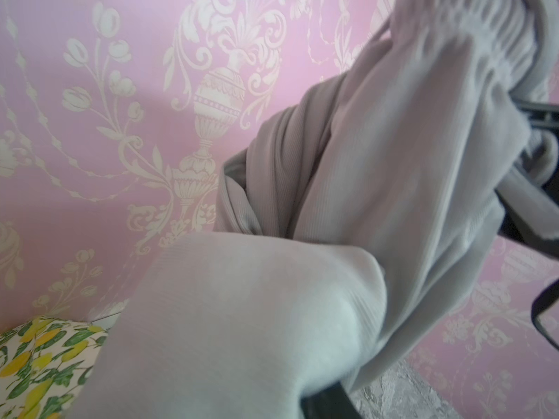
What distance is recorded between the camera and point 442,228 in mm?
80

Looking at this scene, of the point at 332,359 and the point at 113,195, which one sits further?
the point at 113,195

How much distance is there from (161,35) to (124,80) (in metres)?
0.06

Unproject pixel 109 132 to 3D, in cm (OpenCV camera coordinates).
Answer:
(-19.5, -8.3, 26.2)

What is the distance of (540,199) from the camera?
0.352 feet

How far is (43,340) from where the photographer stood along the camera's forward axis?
0.847 feet

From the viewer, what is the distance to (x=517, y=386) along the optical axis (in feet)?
2.06

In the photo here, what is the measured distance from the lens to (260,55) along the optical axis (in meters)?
0.34

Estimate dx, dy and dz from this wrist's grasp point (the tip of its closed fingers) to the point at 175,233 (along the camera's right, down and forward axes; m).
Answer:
(-0.186, -0.008, 0.329)

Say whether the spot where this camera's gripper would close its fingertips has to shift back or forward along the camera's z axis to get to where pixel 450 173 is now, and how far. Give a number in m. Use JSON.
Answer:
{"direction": "back", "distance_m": 0.019}

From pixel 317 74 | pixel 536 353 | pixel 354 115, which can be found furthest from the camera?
pixel 536 353

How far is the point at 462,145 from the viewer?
0.247ft

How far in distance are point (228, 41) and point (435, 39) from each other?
11.32 inches

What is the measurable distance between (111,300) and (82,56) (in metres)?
0.36

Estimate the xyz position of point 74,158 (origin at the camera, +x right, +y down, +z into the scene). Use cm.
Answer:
(-22.8, -5.3, 25.3)

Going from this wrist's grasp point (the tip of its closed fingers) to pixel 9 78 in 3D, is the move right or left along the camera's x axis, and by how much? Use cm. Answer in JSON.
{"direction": "left", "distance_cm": 22.4}

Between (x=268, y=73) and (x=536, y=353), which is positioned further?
(x=536, y=353)

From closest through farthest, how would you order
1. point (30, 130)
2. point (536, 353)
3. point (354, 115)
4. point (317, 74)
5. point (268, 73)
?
point (354, 115)
point (30, 130)
point (268, 73)
point (317, 74)
point (536, 353)

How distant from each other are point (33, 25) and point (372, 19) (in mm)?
506

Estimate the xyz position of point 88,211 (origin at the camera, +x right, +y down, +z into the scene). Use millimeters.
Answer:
(-246, 2, 296)

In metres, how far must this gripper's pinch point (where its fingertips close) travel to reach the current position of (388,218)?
0.06

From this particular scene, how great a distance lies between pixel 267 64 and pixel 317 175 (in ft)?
1.07

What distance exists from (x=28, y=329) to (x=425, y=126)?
1.443ft

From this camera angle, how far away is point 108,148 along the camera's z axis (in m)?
0.27

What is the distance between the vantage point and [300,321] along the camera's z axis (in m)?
0.06

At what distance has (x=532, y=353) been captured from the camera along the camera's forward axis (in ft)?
2.00

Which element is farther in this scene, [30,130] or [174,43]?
[174,43]
